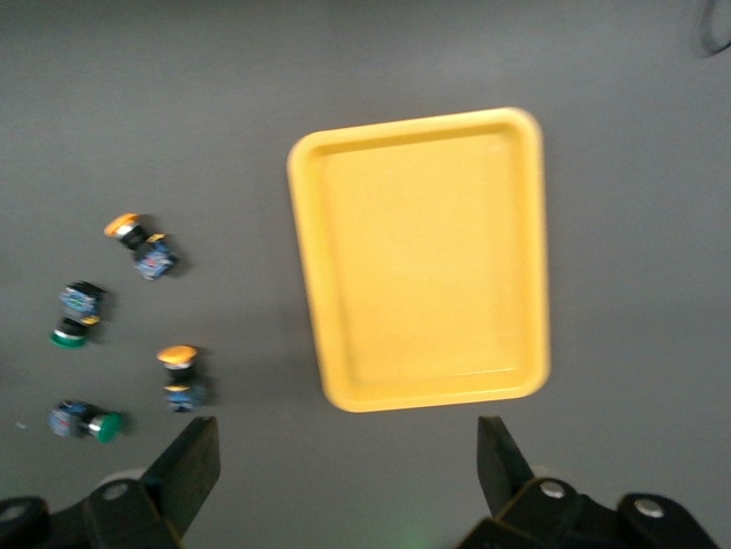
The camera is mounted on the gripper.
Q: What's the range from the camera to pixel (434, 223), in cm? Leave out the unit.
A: 51.2
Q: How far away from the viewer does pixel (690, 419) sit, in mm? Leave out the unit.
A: 563
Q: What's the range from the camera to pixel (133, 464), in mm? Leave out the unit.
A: 623
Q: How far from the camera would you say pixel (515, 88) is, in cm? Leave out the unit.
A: 47.4
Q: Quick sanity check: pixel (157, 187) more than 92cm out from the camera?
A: no
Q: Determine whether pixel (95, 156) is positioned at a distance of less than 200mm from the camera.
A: no
